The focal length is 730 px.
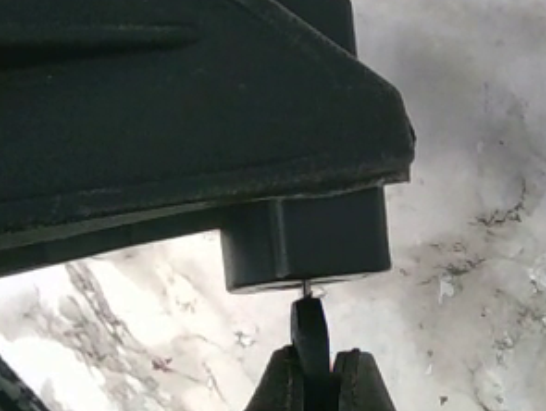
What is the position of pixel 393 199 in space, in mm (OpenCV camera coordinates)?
(39, -2, 233)

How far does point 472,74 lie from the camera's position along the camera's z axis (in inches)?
8.34

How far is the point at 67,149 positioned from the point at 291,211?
0.112 feet

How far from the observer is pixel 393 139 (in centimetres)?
11.3

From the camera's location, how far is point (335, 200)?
0.383ft

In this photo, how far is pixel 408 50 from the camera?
227 mm

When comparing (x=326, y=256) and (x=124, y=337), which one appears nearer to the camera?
(x=326, y=256)

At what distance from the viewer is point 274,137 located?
0.355ft

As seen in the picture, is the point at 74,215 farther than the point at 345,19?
No

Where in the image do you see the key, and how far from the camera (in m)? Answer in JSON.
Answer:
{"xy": [310, 348], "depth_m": 0.130}

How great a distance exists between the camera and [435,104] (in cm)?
22.1

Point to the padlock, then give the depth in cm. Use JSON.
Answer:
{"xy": [308, 236], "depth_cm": 11.5}

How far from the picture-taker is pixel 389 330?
23.6cm

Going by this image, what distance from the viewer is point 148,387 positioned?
0.332 meters

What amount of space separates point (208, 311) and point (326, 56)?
0.203 metres

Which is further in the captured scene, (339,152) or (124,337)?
(124,337)

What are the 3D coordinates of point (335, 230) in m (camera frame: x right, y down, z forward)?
(0.010, 0.004, 0.116)
